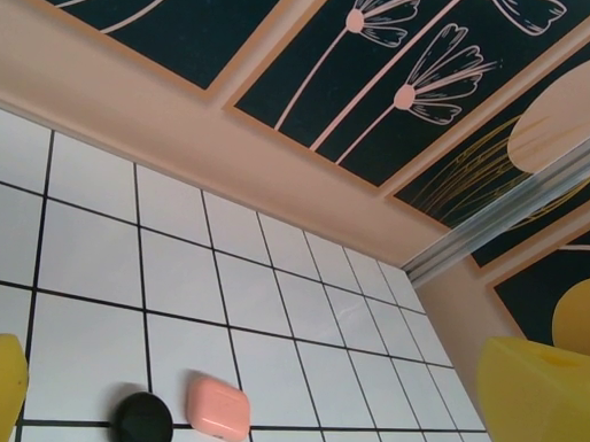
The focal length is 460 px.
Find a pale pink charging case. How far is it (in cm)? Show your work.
Pixel: (217, 404)
Edge pixels: (210, 434), (227, 385)
Apparent span = √((227 − 210)² + (434 − 385)²) = 52 px
Physical span ≈ 4.1 cm
Distance from the camera = focal length × physical span ÷ apparent span = 460 × 4.1 ÷ 52 = 36.3 cm
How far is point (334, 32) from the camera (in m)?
0.52
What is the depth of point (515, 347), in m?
0.09
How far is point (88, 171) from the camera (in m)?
0.48
